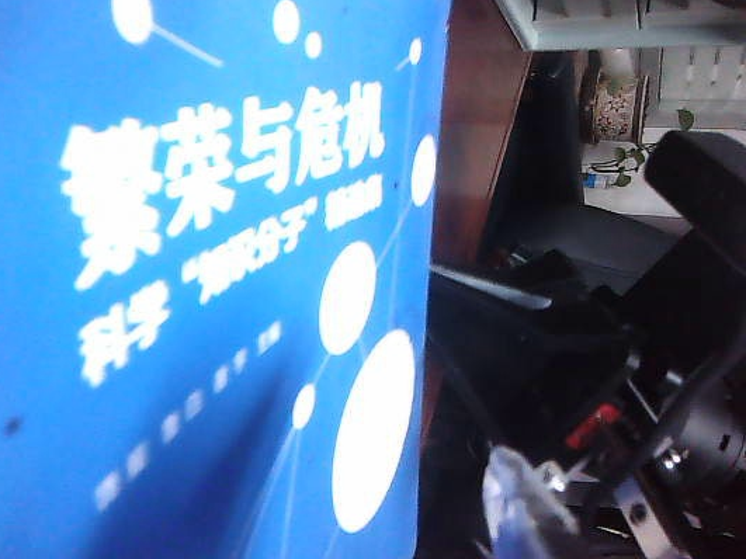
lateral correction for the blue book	left
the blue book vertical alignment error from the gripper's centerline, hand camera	up 5.1 cm
